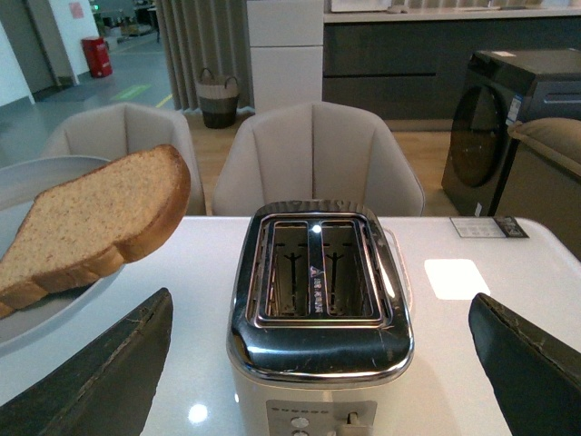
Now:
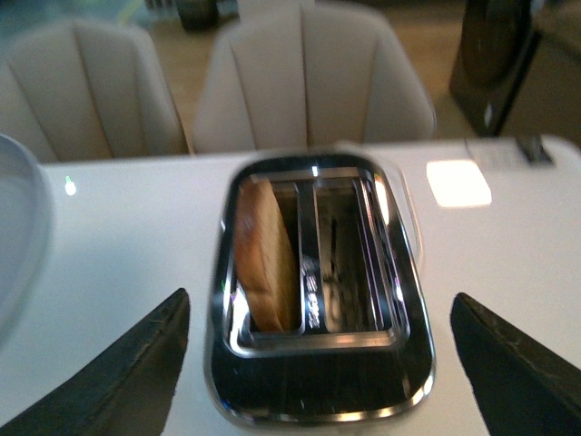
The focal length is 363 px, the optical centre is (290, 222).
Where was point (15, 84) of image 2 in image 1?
[66, 148]
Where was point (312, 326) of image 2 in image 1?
[316, 311]
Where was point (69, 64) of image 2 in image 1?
[114, 135]
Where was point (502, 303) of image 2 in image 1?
hidden
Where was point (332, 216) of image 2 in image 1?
[333, 250]
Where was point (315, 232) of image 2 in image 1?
[320, 251]
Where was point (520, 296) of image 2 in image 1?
hidden
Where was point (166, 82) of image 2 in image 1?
[194, 154]
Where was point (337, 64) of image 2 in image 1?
[340, 149]
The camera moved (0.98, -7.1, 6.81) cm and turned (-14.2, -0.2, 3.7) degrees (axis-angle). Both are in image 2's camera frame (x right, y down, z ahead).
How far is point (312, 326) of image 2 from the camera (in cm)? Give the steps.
Match in image 1: (316, 311)
Lens distortion: small
With the camera's turn undone = (316, 311) rotated by (14.2, 0.2, -3.7) degrees = (319, 218)
Disparity in y = 218 - 326 = -108 px
Pixels from centre = 218 - 222 = -4 px
Depth = (focal length × move down - pixels from centre × move ahead) / disparity = (363 × (-7.1) - (-4) × 6.81) / (-108) = (-2577.3 - (-27.24)) / (-108) = -2550.06 / (-108) = 23.6 cm
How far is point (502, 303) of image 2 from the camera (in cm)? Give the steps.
Match in image 1: hidden, so can't triangulate
Depth by eye ≈ 44.6 cm
